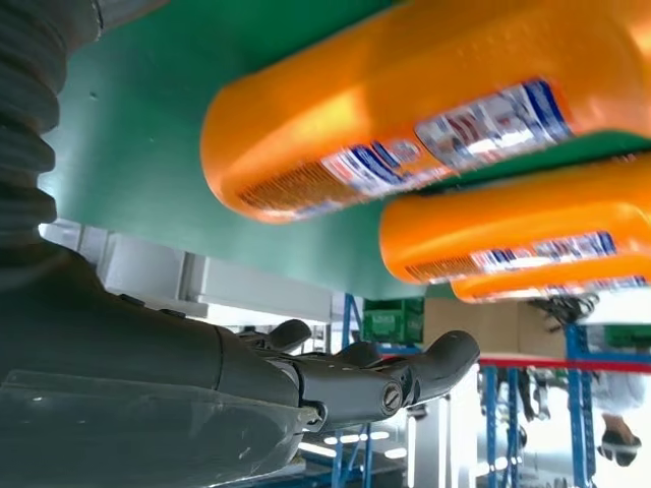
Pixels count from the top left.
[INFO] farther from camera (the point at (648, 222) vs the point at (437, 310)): The point at (437, 310)
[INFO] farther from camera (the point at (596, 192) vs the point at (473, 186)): The point at (473, 186)
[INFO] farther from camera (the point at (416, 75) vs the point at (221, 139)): The point at (221, 139)
